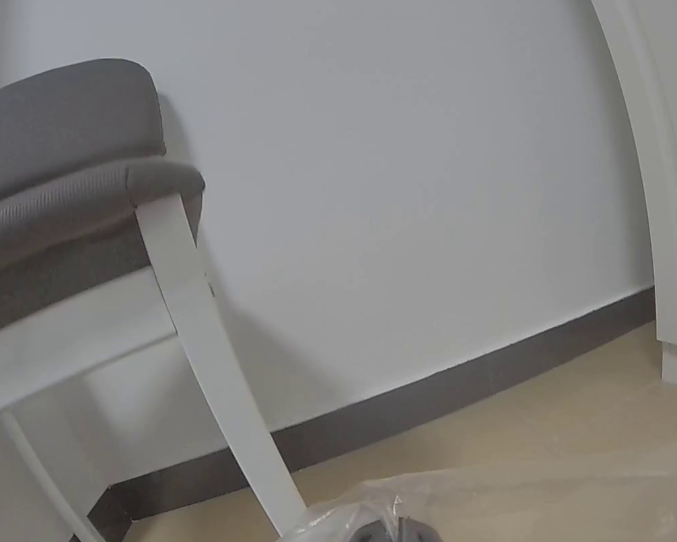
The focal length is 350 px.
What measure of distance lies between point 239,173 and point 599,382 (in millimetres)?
756

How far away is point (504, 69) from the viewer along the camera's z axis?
0.616m

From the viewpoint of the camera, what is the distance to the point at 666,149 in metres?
0.367

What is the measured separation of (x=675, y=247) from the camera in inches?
15.15

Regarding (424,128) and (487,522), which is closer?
(487,522)

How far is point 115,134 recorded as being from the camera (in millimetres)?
475

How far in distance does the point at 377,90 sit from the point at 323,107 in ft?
0.329

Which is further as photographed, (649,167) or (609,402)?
(609,402)

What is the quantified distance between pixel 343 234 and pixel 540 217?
395 mm

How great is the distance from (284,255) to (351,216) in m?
0.129

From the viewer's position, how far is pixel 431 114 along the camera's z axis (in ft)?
1.985

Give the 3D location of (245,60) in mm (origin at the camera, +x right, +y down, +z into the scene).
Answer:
(-164, -363, 570)

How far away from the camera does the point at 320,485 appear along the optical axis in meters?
0.521

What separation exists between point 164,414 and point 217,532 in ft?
0.744

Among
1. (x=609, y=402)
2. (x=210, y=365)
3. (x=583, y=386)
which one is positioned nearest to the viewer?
(x=210, y=365)

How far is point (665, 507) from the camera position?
218 millimetres

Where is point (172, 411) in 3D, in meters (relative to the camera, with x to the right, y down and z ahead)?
(-0.307, 0.238, 0.570)

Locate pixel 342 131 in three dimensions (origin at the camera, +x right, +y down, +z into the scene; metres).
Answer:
(0.003, -0.237, 0.591)

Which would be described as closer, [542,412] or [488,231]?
[542,412]

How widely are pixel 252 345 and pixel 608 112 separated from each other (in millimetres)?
912

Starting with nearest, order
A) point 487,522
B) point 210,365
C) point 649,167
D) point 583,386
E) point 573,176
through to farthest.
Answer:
point 210,365 < point 487,522 < point 649,167 < point 583,386 < point 573,176

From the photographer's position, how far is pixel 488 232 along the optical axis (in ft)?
2.044

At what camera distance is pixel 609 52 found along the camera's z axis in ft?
2.090
